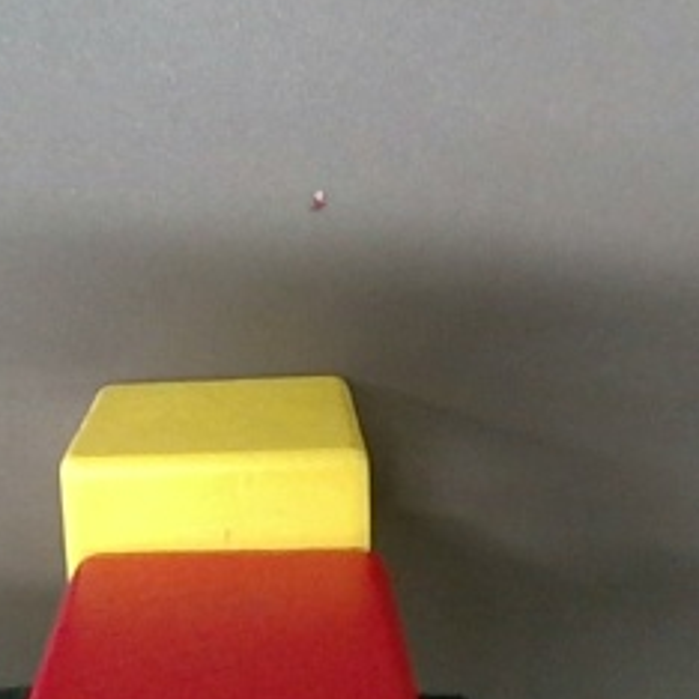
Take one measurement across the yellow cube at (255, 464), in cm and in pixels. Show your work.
Physical size: about 4.9 cm
Edges: (60, 484), (366, 454)
Size in pixels = sqrt((366 - 60)^2 + (484 - 454)^2) = 307 px
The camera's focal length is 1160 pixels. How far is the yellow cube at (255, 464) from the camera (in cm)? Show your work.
Distance from the camera = focal length * physical size / size in pixels = 1160 * 4.9 / 307 = 18.5 cm
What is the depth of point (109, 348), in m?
0.22
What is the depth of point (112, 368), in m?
0.23
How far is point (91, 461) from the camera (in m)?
0.18
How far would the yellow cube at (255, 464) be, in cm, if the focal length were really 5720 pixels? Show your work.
Distance from the camera = focal length * physical size / size in pixels = 5720 * 4.9 / 307 = 91.3 cm
